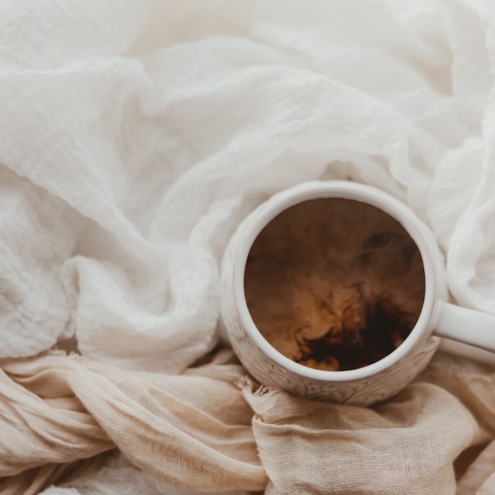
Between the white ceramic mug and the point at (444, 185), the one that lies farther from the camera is the point at (444, 185).
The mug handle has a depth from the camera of 15.7 in.
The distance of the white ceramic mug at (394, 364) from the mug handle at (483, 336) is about 1.4 in.
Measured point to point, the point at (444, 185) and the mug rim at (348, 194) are 2.5 in apart.
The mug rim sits 16.4 in from the camera.
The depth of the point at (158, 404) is 16.8 in.
